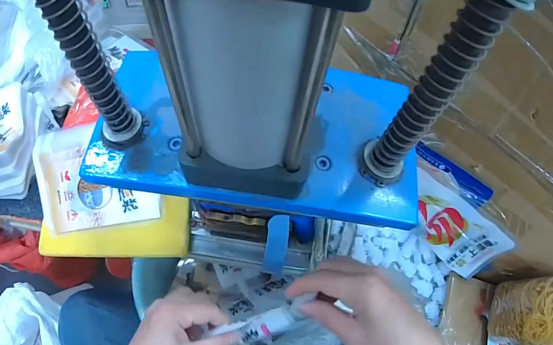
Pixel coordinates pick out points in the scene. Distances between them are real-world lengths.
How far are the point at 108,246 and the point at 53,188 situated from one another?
0.11m

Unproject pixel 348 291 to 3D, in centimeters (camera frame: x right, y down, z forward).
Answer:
(5.7, 8.9, 25.2)

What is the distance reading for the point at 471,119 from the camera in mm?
266

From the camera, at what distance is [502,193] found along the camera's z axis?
291 millimetres

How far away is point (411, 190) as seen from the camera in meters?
0.23

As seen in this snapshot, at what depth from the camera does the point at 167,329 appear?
256 millimetres

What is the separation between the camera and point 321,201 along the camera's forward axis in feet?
0.71

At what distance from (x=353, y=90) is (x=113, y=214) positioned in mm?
323

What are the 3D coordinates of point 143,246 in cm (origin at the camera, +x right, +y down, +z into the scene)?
(-16.5, 9.0, 39.9)

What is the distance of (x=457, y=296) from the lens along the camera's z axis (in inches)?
15.28

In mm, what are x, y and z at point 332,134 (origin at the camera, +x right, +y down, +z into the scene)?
(39, -27, 238)

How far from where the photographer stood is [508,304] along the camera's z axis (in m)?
0.33

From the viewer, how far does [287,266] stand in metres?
0.44

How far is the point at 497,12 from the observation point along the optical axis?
0.10 meters
